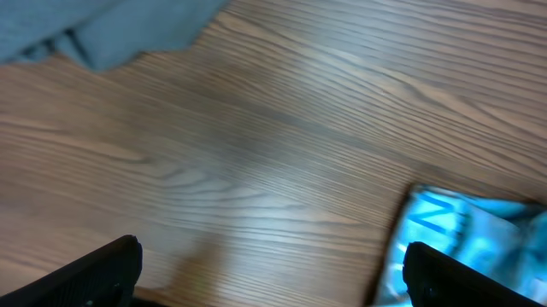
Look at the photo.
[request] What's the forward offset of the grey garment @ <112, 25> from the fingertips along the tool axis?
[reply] 5.7 inches.
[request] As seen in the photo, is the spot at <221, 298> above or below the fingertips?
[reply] Below.
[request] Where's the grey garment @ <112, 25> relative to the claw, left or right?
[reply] Left.
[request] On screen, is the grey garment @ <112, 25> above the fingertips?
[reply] Yes.
